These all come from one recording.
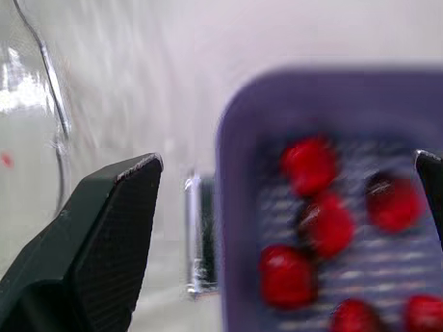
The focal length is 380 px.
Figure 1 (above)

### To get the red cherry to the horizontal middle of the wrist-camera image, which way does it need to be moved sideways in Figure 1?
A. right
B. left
B.

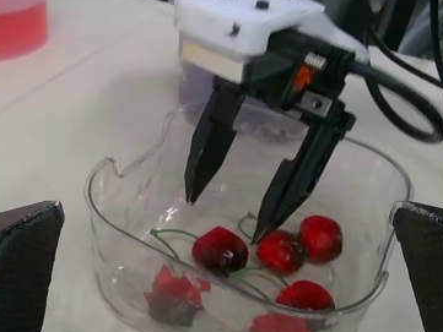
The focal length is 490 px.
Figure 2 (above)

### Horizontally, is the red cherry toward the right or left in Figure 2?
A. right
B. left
A.

